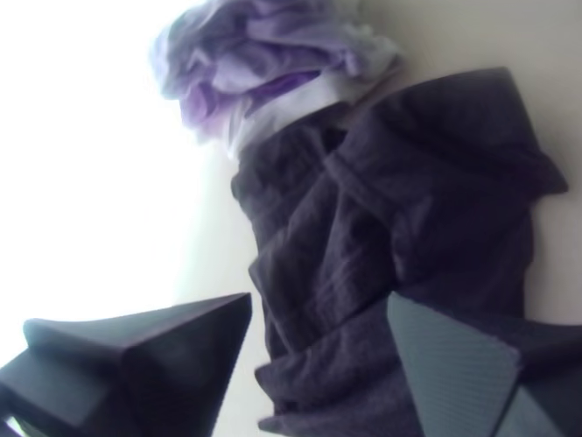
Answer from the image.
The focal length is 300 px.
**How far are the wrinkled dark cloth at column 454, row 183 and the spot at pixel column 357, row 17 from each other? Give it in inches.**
approx. 12.8 inches

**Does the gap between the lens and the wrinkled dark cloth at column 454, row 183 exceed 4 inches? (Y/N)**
Y

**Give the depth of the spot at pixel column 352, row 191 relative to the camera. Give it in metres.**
approx. 0.173 metres

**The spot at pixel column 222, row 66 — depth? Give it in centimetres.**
approx. 23.9 centimetres

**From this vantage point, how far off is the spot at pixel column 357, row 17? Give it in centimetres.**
approx. 34.7 centimetres

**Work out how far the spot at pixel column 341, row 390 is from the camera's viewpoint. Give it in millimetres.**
approx. 174 millimetres

